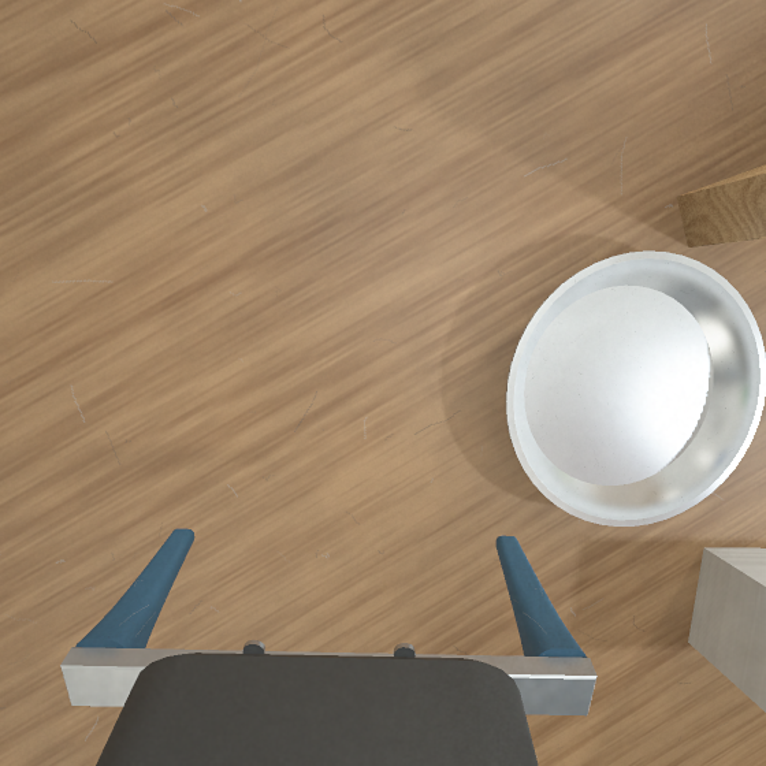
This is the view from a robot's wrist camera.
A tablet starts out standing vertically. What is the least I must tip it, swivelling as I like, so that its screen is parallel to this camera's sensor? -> 78 degrees
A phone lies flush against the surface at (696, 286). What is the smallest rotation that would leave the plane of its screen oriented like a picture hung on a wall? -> 36 degrees
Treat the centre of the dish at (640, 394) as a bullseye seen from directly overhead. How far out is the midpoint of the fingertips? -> 13 cm
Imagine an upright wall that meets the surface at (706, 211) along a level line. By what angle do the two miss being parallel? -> 0 degrees
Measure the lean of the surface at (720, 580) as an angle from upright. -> 0 degrees
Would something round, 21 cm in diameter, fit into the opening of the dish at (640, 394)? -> no
